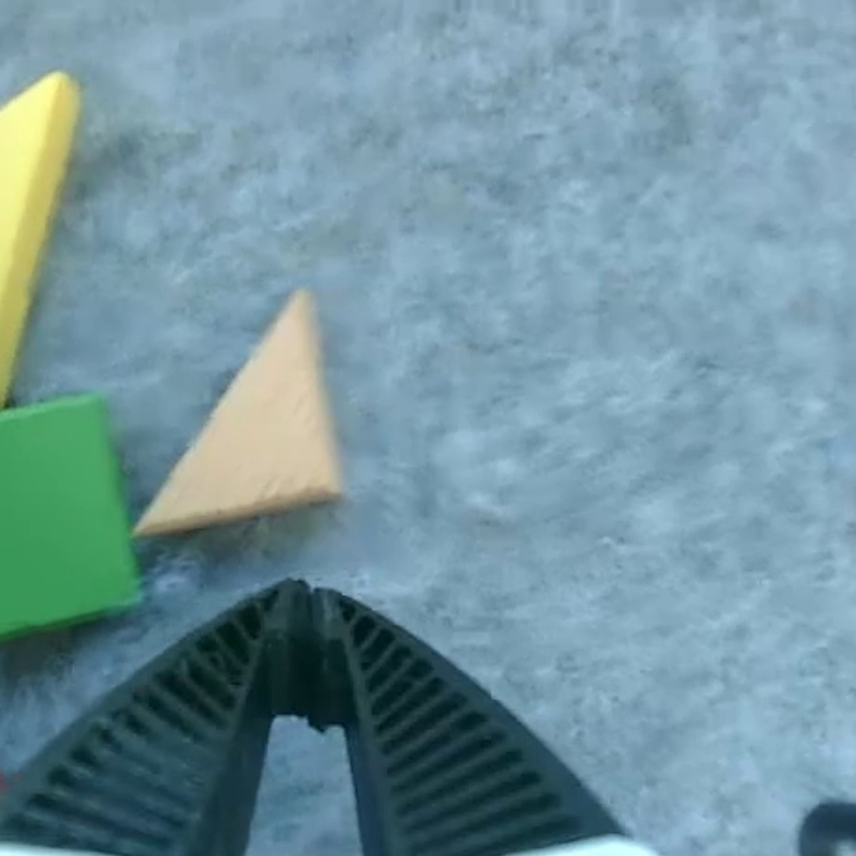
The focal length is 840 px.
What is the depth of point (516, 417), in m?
0.14
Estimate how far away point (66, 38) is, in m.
0.16
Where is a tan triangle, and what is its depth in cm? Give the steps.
Position in the image: (248, 438)
Edge pixels: (215, 409), (341, 494)
Span in pixels = sqrt((341 - 215)**2 + (494 - 409)**2) = 152 px
Actual span ~ 2.5 cm
Depth = focal length * actual span / span in pixels = 840 * 2.5 / 152 = 13.8 cm
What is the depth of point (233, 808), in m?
0.09
